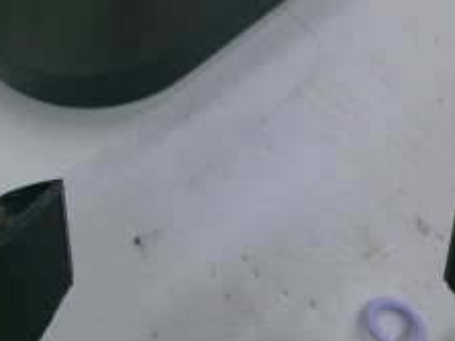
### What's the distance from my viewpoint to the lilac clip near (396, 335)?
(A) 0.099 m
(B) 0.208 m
B

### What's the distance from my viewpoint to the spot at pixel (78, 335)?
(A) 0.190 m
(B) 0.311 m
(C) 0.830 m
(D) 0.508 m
A

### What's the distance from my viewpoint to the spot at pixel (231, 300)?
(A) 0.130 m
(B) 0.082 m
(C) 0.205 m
C

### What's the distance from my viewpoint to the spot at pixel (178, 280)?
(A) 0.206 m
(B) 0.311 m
A

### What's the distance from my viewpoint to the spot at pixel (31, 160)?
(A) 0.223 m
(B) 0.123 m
A

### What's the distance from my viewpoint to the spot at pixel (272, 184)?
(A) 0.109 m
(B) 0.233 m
B

